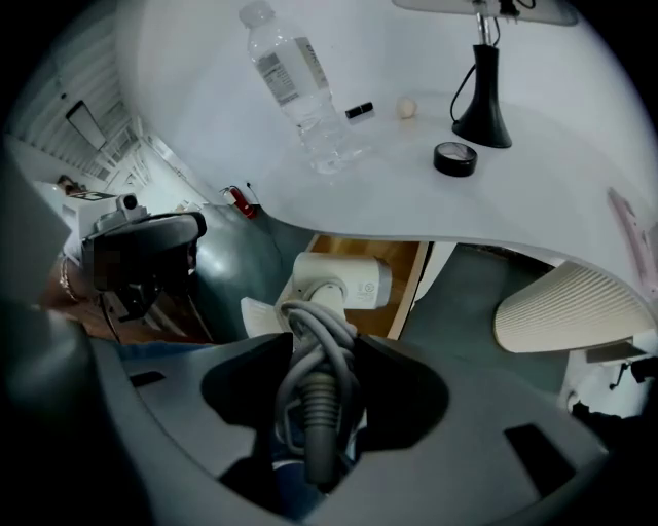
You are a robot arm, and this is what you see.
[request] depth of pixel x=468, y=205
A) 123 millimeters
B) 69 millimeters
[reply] A
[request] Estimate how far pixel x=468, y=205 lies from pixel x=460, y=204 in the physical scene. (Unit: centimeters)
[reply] 0.9 centimeters
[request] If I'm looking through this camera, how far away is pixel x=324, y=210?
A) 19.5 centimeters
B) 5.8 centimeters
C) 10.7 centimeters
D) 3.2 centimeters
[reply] A
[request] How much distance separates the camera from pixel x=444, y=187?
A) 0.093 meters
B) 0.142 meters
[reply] B
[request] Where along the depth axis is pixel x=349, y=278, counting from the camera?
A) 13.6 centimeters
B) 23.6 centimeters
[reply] A
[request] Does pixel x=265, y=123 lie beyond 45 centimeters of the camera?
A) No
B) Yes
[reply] B
